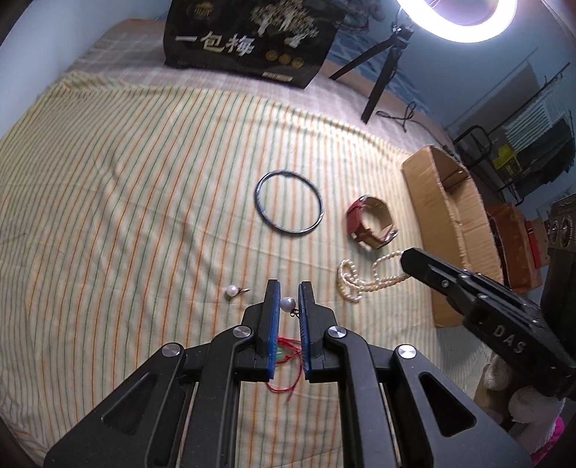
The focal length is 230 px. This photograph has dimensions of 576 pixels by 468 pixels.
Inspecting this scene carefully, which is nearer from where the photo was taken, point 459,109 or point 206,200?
point 206,200

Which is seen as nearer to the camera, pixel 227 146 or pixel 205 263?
pixel 205 263

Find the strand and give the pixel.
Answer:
[368, 286]

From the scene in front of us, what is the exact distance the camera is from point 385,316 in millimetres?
212

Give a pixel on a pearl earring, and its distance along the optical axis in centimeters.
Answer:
(287, 304), 12.0 centimeters

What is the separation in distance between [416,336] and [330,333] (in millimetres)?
216

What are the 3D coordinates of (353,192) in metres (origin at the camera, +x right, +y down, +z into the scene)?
(0.077, -0.049, 0.259)

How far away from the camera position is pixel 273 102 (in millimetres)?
262

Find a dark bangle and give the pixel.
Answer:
[289,204]

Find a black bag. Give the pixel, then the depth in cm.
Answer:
[246, 36], 22.0 cm

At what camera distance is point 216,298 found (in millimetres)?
162

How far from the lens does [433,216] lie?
258 millimetres

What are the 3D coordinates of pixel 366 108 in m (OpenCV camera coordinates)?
(0.141, -0.224, 0.347)

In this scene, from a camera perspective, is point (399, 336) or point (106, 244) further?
point (399, 336)

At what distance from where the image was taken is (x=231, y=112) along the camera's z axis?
0.762 feet

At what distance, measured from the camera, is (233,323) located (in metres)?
0.160

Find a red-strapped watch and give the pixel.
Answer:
[372,223]

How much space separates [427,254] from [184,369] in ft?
0.503

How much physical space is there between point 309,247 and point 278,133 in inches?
5.43

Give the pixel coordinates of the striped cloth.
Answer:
(120, 180)

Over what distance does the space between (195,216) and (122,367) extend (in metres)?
0.137

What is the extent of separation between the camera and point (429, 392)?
5.0 cm

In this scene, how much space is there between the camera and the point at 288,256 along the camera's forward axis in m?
0.198
